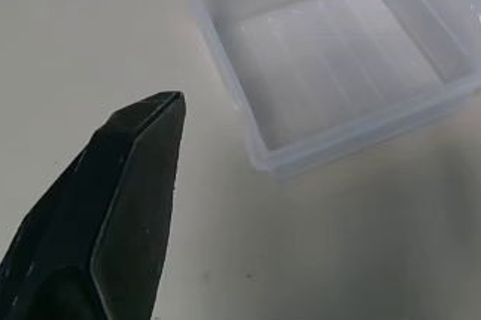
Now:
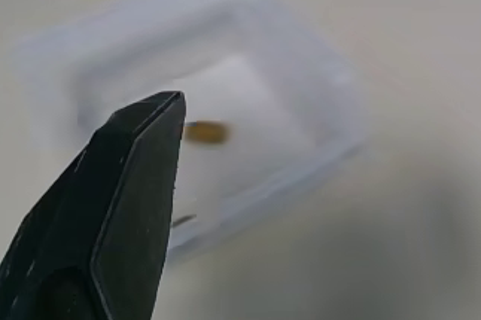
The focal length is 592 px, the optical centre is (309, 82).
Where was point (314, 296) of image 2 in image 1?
[431, 222]
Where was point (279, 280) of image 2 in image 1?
[397, 202]
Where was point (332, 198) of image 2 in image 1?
[455, 132]
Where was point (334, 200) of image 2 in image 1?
[456, 134]
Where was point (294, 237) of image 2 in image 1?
[414, 164]
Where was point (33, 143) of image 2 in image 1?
[172, 44]
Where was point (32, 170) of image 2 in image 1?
[170, 69]
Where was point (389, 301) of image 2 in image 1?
out of view
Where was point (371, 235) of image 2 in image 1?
out of view
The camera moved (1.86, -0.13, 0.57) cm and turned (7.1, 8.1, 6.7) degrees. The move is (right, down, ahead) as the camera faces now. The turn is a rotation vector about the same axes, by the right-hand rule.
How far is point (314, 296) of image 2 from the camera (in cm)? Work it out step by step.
In image 1: (431, 222)
Lens distortion: small
With the camera's turn undone = (431, 222) rotated by (-7.1, -8.1, -6.7) degrees = (369, 287)
Shift in x = 369 − 314 = 55 px
Pixels from centre = 369 − 309 = 60 px
Depth = (focal length × move right − pixels from centre × move ahead) ÷ shift = (592 × 1.86 − 60 × 0.57) ÷ 55 = (1101.12 − 34.2) ÷ 55 = 1066.92 ÷ 55 = 19.4 cm
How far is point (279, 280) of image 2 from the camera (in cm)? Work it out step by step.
In image 1: (397, 202)
Lens distortion: small
With the camera's turn undone = (397, 202) rotated by (-7.1, -8.1, -6.7) degrees = (332, 272)
Shift in x = 332 − 279 = 53 px
Pixels from centre = 332 − 309 = 23 px
Depth = (focal length × move right − pixels from centre × move ahead) ÷ shift = (592 × 1.86 − 23 × 0.57) ÷ 53 = (1101.12 − 13.11) ÷ 53 = 1088.01 ÷ 53 = 20.5 cm
